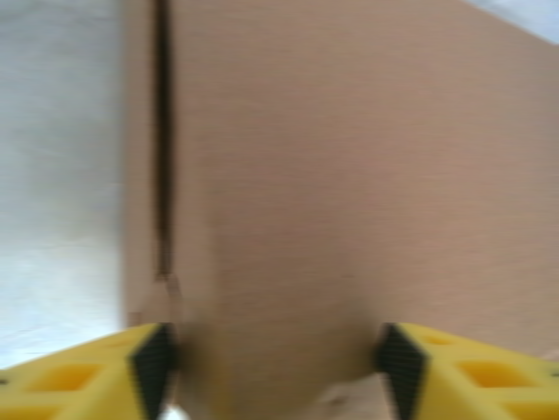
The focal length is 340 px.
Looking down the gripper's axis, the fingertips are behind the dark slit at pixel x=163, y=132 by 4.1 centimeters.
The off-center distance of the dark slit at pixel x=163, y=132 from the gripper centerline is 3.6 centimeters to the left.
